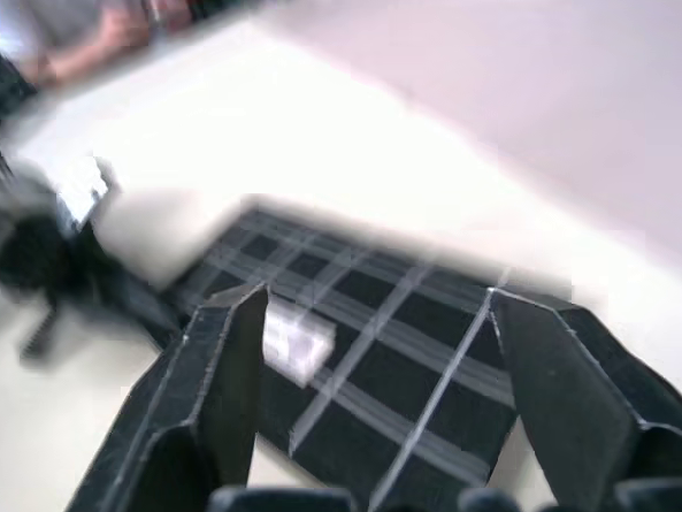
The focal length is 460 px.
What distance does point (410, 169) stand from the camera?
0.318m

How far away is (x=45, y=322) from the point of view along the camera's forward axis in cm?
28.0

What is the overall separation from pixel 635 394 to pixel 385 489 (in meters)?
0.137

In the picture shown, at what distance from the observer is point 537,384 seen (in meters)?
0.082

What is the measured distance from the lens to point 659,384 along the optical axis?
0.211 feet

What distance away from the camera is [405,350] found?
0.211m

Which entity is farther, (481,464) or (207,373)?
(481,464)

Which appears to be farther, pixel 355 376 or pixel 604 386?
pixel 355 376

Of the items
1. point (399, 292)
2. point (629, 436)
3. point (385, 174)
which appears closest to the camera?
point (629, 436)

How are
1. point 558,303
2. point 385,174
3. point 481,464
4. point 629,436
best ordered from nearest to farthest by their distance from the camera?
point 629,436 → point 558,303 → point 481,464 → point 385,174

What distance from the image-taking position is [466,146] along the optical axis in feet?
1.058

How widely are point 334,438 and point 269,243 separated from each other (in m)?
0.133

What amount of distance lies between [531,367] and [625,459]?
2.4 cm

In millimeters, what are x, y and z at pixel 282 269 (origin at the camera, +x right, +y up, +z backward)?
(-34, -8, -266)

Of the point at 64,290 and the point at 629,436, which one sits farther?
the point at 64,290

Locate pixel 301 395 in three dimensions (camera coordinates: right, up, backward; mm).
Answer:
(-18, -65, -213)

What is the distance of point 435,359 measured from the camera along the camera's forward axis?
8.05 inches

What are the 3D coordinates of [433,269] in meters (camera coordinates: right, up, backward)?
(0.048, -0.007, -0.237)

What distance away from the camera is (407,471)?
0.587ft

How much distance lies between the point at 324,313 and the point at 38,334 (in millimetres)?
181

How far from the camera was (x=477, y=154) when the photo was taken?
31.2cm

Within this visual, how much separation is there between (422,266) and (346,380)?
7.2cm

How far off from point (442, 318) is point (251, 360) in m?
0.150
